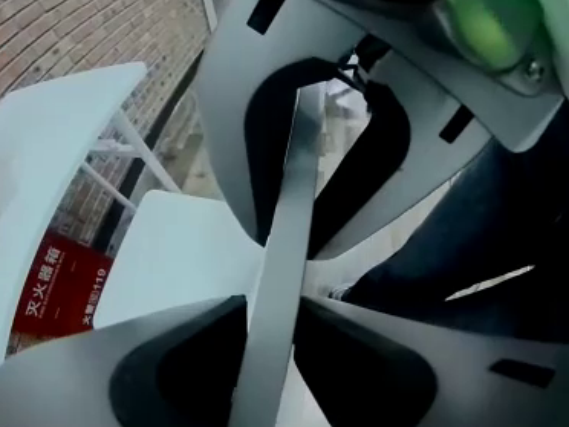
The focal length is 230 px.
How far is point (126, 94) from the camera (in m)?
0.338
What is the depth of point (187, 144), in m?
1.283
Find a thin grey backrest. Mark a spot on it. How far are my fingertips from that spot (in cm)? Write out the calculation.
Where the fingertips would meet: pixel (282, 290), depth: about 11.0 cm
Thin grey backrest: pixel (286, 233), depth: about 8.4 cm
Forward = object depth - fingertip depth = 8.4 - 11.0 = -2.6 cm
Right of the fingertips: about -0.1 cm
Down from the fingertips: about -3.5 cm
Distance = sqrt(forward^2 + right^2 + down^2) = sqrt((-2.6)^2 + (-0.1)^2 + (-3.5)^2) = 4.4 cm
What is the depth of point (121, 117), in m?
0.451
